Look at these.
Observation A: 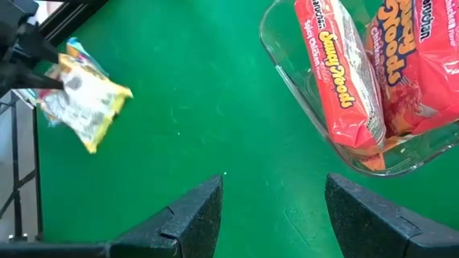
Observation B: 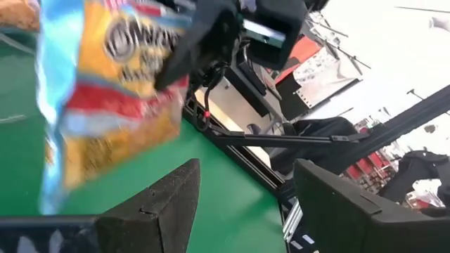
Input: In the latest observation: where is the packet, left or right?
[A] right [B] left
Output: B
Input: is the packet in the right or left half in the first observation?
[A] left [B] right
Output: B
